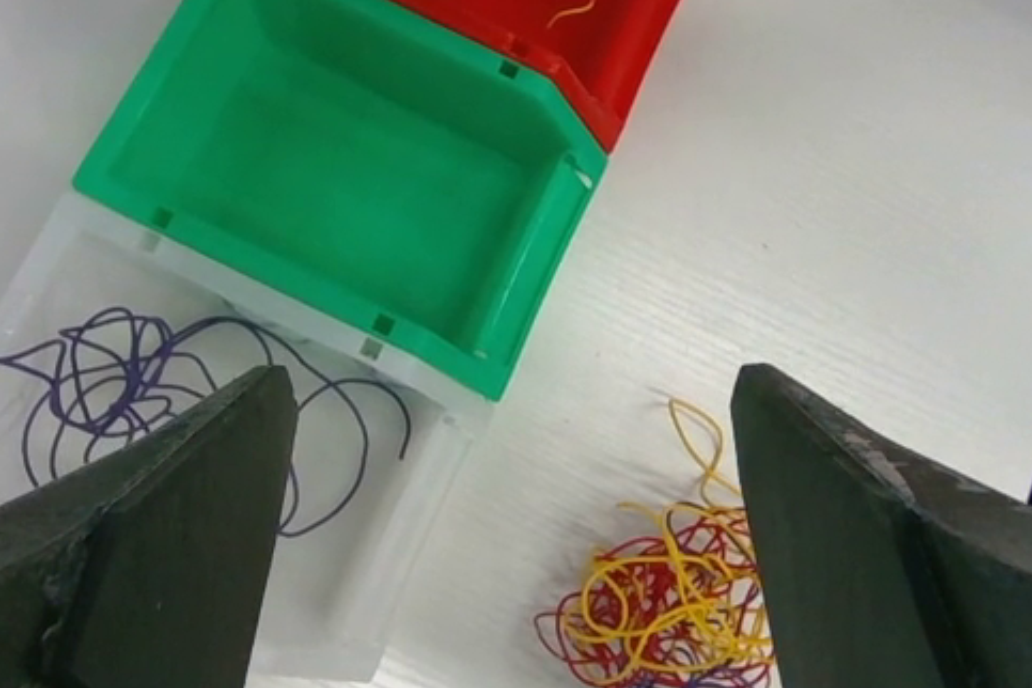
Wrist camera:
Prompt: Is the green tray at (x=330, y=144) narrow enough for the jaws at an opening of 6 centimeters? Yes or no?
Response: No.

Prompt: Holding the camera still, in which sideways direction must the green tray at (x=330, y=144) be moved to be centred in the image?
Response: right

